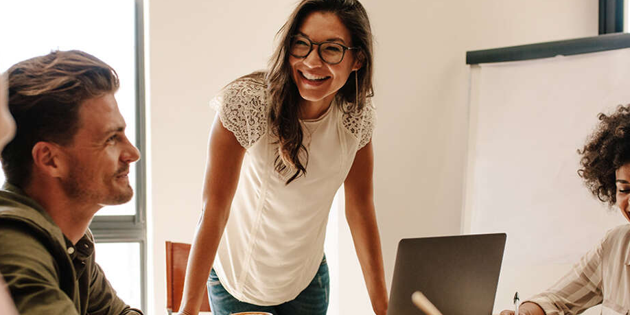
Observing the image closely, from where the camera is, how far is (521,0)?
3.51 meters

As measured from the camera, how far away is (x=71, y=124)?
3.89 ft

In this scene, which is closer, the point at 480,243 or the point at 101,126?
the point at 101,126

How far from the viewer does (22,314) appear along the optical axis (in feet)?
2.89

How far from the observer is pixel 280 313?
208 centimetres

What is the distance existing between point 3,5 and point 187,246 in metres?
2.25

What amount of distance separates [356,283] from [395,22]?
127 cm

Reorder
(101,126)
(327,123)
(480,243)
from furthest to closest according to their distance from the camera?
(327,123) → (480,243) → (101,126)

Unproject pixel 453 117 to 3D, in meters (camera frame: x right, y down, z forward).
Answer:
(0.68, -0.19, 3.43)

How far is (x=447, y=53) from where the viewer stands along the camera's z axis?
11.2 feet

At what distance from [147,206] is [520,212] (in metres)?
2.04

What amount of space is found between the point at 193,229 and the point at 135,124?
772mm

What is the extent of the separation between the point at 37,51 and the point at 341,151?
258cm

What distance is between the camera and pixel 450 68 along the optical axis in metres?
3.43

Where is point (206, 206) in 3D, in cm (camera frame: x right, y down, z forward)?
(-29, 13, 183)

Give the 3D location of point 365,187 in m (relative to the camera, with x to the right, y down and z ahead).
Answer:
(0.15, 0.09, 2.08)

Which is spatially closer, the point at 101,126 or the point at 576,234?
the point at 101,126

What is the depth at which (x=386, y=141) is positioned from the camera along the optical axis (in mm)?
3355

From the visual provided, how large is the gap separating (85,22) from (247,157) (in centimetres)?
237

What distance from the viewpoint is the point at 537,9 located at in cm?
353

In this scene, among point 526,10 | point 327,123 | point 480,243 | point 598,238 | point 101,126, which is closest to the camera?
point 101,126

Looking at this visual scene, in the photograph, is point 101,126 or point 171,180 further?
point 171,180

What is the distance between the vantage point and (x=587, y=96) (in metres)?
3.07
